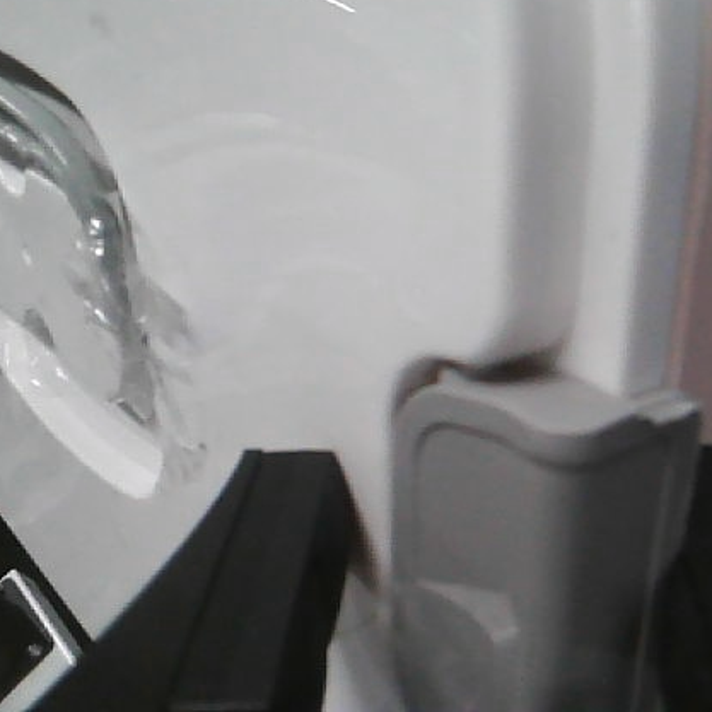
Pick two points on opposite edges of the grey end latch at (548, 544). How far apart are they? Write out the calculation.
Physical size ≈ 3.3 cm
Edge pixels: (392, 539), (676, 549)
Apparent size = √((676 − 392)² + (549 − 539)²) = 284 px
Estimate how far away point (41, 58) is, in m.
0.147
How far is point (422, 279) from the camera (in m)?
0.092
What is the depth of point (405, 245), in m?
0.094
